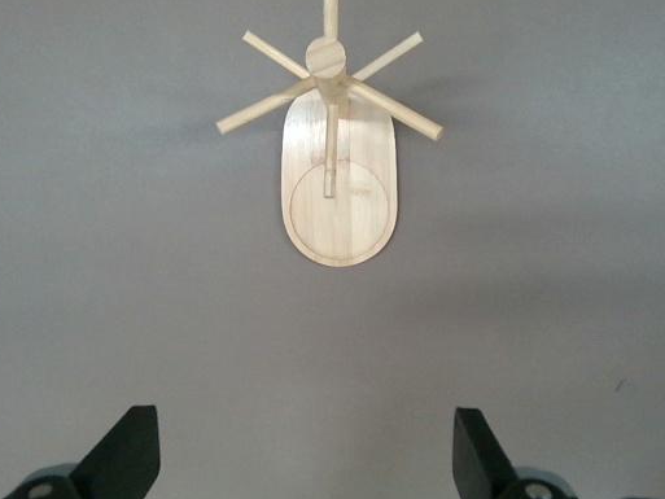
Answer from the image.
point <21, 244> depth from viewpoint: 63 centimetres
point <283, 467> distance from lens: 68 centimetres
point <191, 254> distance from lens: 63 centimetres
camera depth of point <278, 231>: 62 centimetres
